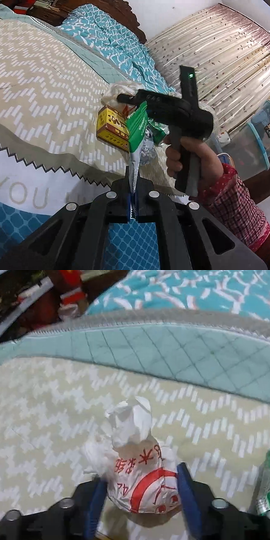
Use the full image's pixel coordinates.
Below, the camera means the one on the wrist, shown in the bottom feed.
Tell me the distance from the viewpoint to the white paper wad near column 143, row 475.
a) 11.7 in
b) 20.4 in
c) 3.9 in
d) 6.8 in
c)

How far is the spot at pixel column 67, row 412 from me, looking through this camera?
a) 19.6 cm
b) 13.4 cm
a)

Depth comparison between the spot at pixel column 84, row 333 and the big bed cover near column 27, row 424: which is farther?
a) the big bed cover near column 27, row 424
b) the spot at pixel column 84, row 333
b)

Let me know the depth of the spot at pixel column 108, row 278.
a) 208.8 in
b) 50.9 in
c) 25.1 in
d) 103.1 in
b)

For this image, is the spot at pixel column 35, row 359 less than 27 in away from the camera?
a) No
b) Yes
b)

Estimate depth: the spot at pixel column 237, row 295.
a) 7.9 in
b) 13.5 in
b)

